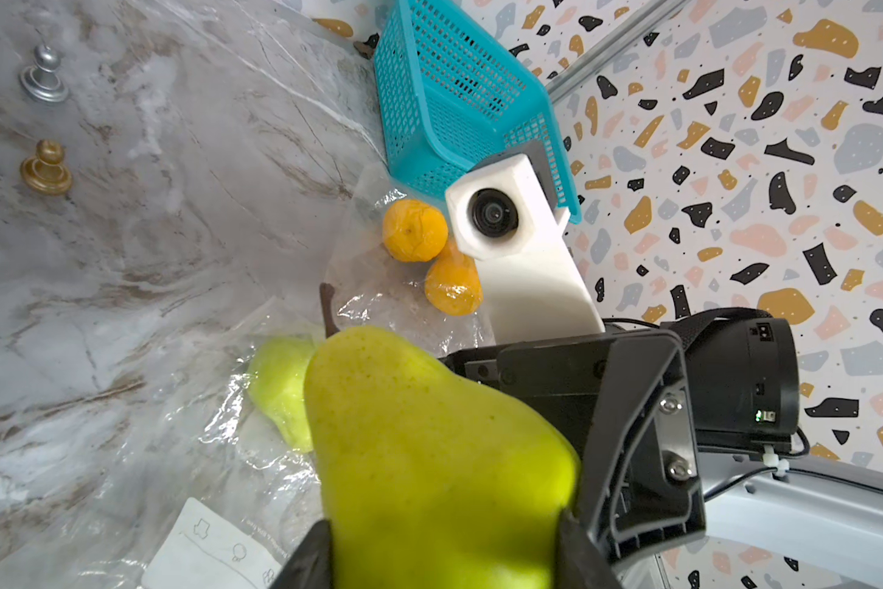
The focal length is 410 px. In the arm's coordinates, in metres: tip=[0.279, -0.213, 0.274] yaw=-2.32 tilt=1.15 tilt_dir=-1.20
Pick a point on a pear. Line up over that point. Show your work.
Pear: pixel (437, 485)
Where the gripper would land: (447, 540)
Error right in the image ≈ -0.009 m
Error up in the image ≈ 0.010 m
Image right, in the arm's axes = (cos(yaw), sin(yaw)) = (cos(-2.32), sin(-2.32)) = (-0.681, -0.732)
Image up, in the arm's axes = (-sin(yaw), cos(yaw)) = (0.732, -0.681)
Move = error right * image right + error up * image up = -0.009 * (-0.681, -0.732) + 0.010 * (0.732, -0.681) = (0.013, 0.000) m
Target = tip + move = (0.279, -0.213) + (0.013, 0.000) = (0.292, -0.213) m
Distance to move = sqrt(0.013^2 + 0.000^2) = 0.013 m
Lined up already (within 0.02 m)? 0.013 < 0.02, so yes
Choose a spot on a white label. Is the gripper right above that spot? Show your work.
White label: pixel (211, 560)
Where the gripper would land: (447, 540)
Error right in the image ≈ 0.036 m (as if seen from straight overhead; perspective puts the point's pixel left of the landing spot)
Error up in the image ≈ -0.010 m
Image right, in the arm's axes = (cos(yaw), sin(yaw)) = (cos(-2.32), sin(-2.32)) = (-0.681, -0.732)
Image up, in the arm's axes = (-sin(yaw), cos(yaw)) = (0.732, -0.681)
Move = error right * image right + error up * image up = 0.036 * (-0.681, -0.732) + (-0.010) * (0.732, -0.681) = (-0.032, -0.020) m
Target = tip + move = (0.279, -0.213) + (-0.032, -0.020) = (0.247, -0.233) m
Distance to move = sqrt((-0.032)^2 + (-0.020)^2) = 0.038 m
Lined up (within 0.02 m)? 0.038 >= 0.02, so no
